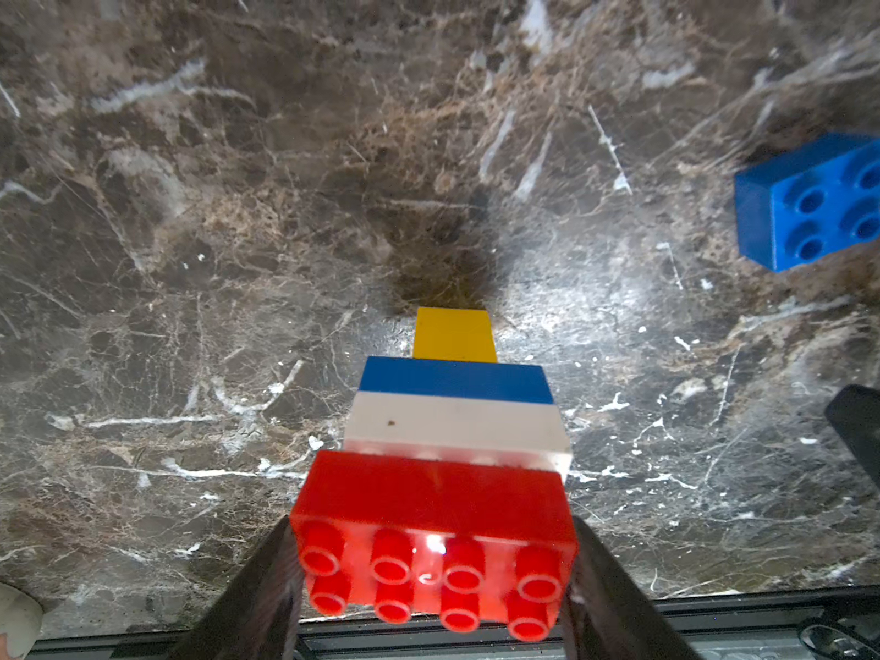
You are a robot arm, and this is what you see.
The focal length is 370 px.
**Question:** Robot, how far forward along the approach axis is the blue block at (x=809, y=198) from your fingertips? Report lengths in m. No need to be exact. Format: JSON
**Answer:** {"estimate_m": 0.06}

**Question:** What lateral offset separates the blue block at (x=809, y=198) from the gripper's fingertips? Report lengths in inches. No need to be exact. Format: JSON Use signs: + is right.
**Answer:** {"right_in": 5}

